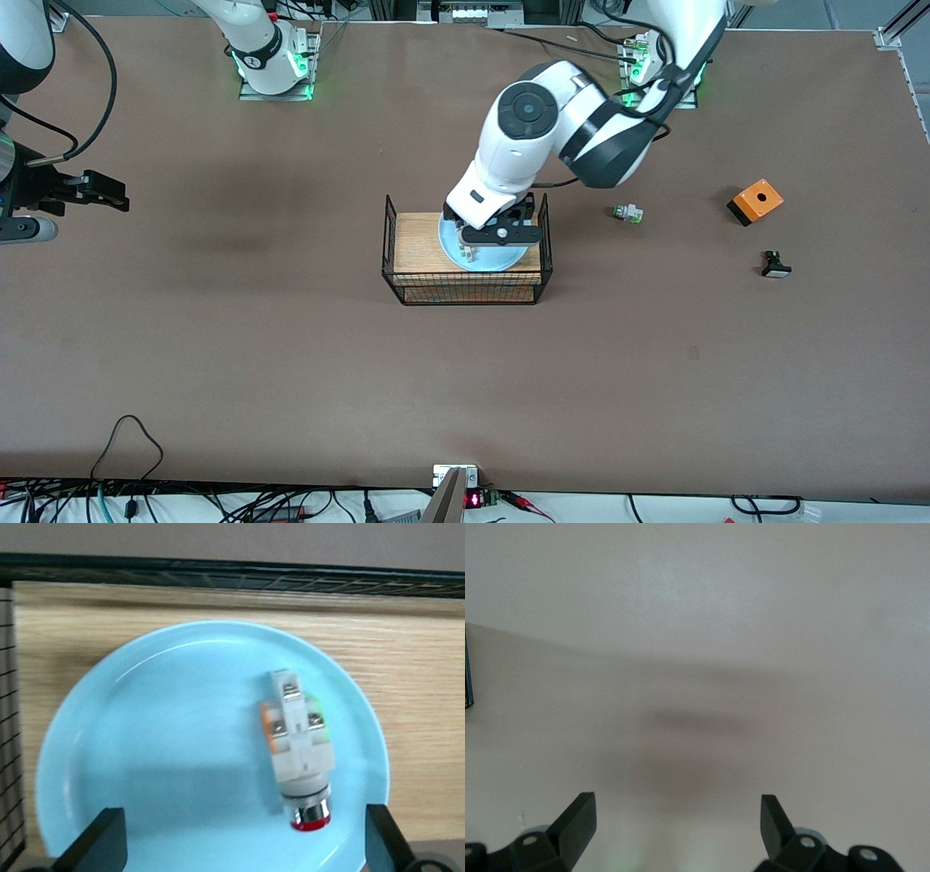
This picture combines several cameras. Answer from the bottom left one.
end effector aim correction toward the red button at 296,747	22 millimeters to the right, 17 millimeters up.
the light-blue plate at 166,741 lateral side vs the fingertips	Left.
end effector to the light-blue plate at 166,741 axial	65 millimeters.
